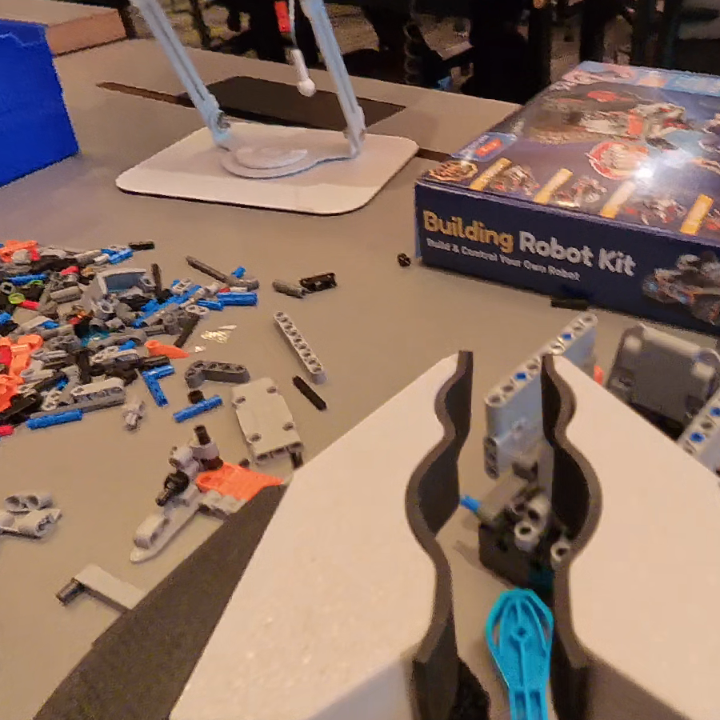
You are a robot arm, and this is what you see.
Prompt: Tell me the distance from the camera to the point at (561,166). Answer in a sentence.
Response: I'd estimate 414 mm.

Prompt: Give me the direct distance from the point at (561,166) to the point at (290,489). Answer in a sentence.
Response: That's roughly 379 mm.

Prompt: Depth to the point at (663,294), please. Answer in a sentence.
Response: It's about 351 mm away.

